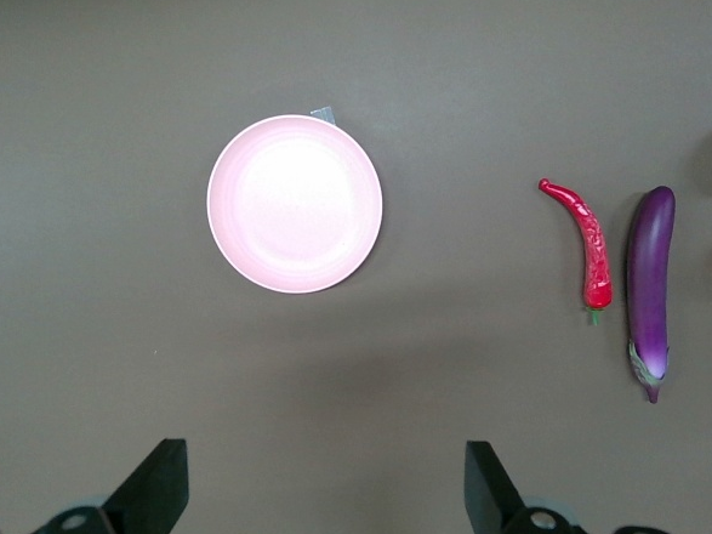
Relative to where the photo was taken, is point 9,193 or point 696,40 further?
point 9,193

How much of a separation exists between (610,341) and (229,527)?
0.534m

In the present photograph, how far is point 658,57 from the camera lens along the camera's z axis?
506mm

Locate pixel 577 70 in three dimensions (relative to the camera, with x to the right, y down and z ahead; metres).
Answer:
(0.243, -0.214, 0.513)

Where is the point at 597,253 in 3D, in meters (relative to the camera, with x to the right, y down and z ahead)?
(0.270, -0.015, 0.522)

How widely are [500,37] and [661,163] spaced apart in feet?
0.755

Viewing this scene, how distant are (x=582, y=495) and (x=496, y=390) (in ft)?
0.586

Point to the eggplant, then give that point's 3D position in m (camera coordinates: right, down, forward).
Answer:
(650, 285), at (0.325, 0.021, 0.513)

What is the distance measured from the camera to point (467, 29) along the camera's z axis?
512mm

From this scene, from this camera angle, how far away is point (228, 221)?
1.773 feet

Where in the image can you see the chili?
(588, 244)

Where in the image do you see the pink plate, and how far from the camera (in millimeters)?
[296,203], 546 millimeters

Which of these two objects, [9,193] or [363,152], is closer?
[363,152]

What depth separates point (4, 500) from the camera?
617 mm

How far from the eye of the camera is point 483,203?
0.540 m

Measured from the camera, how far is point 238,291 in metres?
0.566

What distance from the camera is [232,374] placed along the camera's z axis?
57.8cm

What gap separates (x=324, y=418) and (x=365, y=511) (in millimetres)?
136

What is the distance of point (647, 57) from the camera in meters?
0.507
